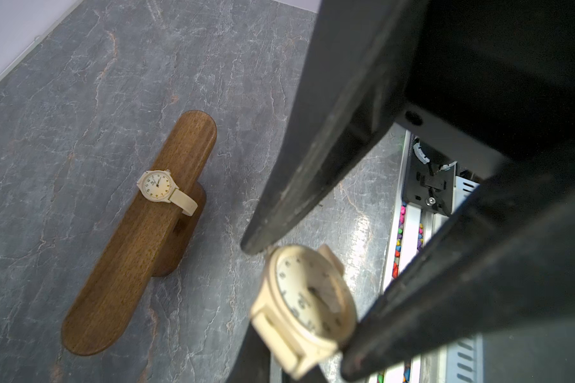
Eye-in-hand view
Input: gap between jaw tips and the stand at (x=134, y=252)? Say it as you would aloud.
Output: Eighteen centimetres
